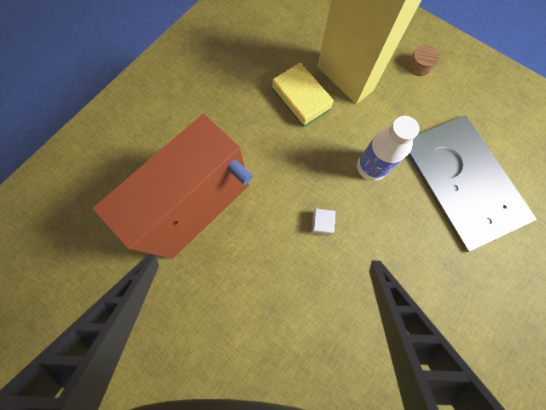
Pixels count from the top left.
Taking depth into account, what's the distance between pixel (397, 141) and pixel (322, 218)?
138 mm

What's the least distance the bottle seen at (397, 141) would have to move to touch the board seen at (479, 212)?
36 mm

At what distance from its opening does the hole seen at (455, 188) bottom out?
3 mm

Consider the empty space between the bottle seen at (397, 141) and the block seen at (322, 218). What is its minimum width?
76 mm

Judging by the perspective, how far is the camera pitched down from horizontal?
75°

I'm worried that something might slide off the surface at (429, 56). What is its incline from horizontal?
0°

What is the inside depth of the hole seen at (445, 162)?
5 mm

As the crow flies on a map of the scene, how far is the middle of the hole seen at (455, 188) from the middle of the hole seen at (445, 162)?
42 mm

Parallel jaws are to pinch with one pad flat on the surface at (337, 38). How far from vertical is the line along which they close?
90°

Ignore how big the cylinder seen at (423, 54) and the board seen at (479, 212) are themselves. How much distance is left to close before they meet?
93 mm

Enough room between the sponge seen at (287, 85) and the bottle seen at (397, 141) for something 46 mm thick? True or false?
true

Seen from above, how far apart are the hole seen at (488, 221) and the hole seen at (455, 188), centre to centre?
64 mm

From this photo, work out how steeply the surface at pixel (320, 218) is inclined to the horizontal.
0°

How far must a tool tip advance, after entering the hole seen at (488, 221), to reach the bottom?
3 mm

